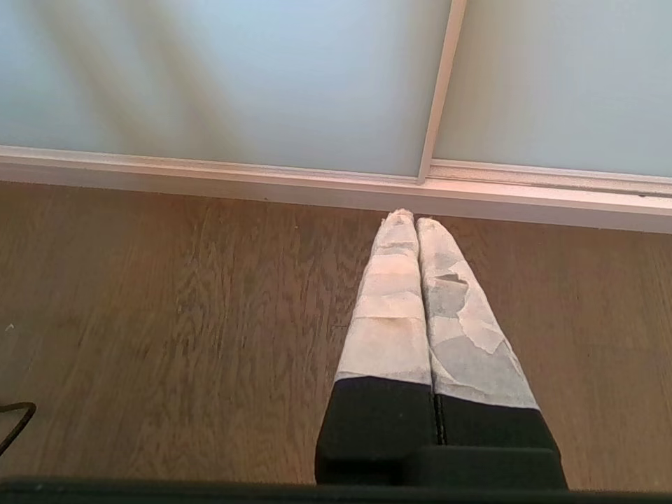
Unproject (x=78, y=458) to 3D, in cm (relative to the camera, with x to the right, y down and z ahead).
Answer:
(-36.6, 29.6, 67.2)

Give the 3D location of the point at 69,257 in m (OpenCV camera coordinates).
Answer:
(-0.456, 0.010, 0.814)

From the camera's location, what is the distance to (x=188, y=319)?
0.758 m

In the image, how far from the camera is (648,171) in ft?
2.222

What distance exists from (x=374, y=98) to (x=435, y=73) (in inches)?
3.49

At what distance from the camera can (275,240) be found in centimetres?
81.6

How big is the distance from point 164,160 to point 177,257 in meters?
0.168

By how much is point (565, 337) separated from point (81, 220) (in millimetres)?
871

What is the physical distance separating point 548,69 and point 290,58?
1.043ft

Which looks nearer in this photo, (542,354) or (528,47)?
(528,47)

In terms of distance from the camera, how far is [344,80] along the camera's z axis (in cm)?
59.4

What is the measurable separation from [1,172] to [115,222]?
23.0 centimetres

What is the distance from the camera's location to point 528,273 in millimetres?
775

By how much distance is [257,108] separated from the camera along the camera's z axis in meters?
0.658

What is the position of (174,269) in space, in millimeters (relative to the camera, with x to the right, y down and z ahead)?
(-274, 30, 798)

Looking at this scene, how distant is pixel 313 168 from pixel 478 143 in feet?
0.896

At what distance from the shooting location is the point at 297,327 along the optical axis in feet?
2.448

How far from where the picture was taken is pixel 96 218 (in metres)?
0.846

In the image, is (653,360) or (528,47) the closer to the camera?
(528,47)

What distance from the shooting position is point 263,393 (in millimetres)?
702
